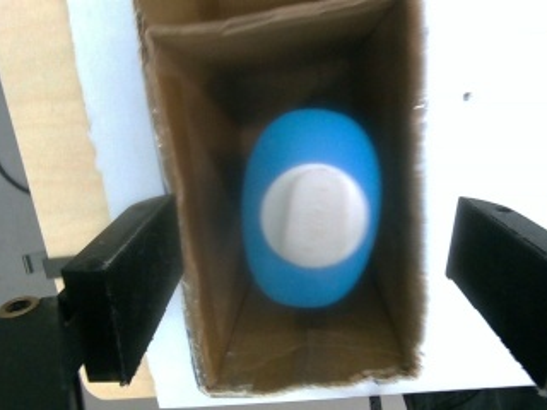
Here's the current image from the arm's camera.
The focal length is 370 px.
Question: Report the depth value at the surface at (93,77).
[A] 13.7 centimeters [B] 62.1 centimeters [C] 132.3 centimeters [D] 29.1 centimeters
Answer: D

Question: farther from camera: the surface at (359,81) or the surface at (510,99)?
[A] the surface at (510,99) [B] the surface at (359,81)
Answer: A

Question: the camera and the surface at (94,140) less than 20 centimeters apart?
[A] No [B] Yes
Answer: A

